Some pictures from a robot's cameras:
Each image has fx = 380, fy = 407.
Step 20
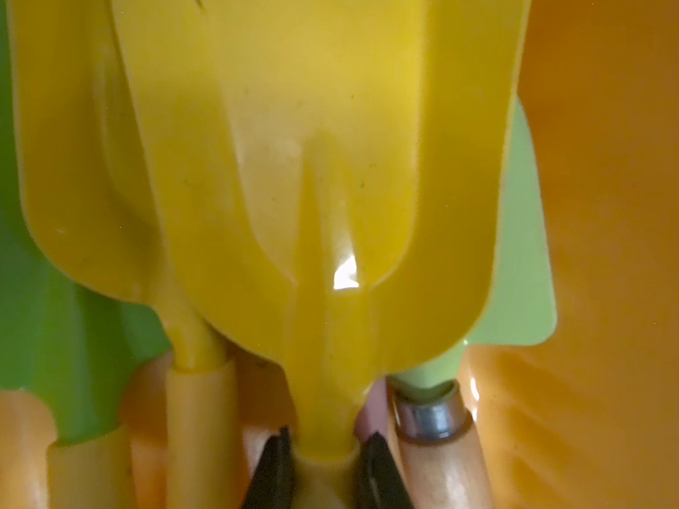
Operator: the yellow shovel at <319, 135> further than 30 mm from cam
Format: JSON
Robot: {"estimate": true}
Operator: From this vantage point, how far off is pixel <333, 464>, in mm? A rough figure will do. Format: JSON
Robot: {"estimate_mm": 77}
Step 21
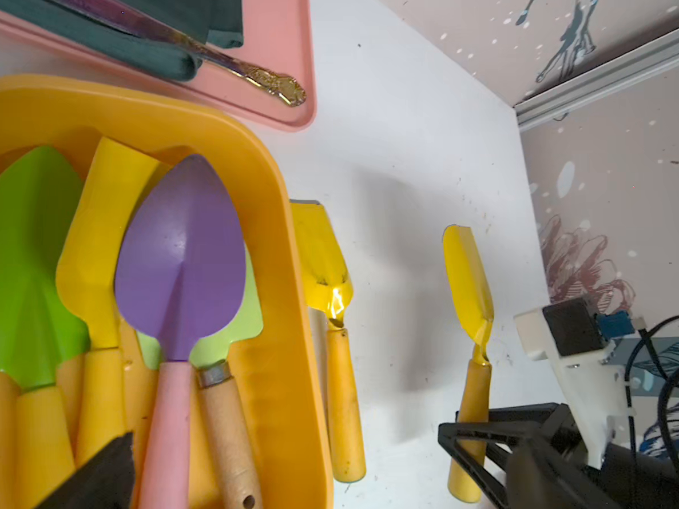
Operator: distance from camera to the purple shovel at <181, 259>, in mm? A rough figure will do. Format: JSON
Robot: {"estimate_mm": 220}
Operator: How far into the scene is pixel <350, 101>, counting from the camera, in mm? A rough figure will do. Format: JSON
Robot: {"estimate_mm": 396}
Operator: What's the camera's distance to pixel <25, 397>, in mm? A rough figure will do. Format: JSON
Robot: {"estimate_mm": 170}
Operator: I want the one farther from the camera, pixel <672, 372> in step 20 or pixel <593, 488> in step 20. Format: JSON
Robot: {"estimate": "pixel <593, 488> in step 20"}
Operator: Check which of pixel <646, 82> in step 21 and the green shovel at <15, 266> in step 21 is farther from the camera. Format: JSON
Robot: {"estimate": "pixel <646, 82> in step 21"}
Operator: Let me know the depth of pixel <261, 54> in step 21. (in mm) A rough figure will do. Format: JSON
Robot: {"estimate_mm": 316}
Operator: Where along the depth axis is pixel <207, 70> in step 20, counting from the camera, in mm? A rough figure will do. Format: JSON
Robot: {"estimate_mm": 68}
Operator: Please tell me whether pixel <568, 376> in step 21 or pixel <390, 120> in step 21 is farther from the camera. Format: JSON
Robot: {"estimate": "pixel <390, 120> in step 21"}
